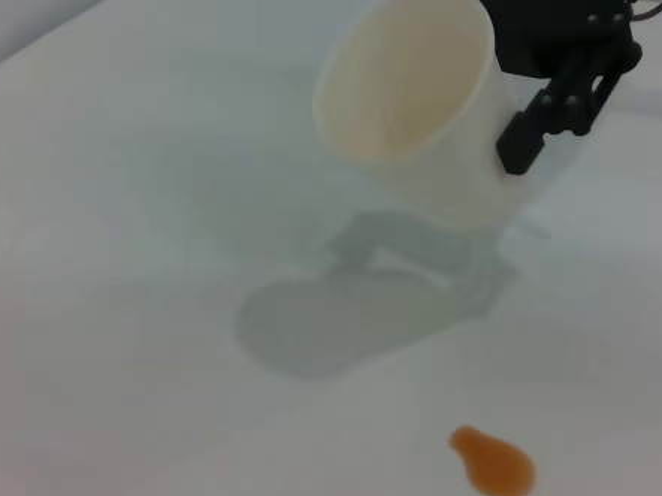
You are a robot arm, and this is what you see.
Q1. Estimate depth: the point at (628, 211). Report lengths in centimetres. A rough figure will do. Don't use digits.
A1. Fifty-two centimetres

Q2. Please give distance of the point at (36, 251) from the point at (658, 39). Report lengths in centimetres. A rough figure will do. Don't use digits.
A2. Fifty-five centimetres

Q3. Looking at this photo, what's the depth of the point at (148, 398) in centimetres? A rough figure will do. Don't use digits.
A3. Thirty-seven centimetres

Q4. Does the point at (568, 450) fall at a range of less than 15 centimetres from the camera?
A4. Nope

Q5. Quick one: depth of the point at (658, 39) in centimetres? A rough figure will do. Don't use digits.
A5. Seventy-six centimetres

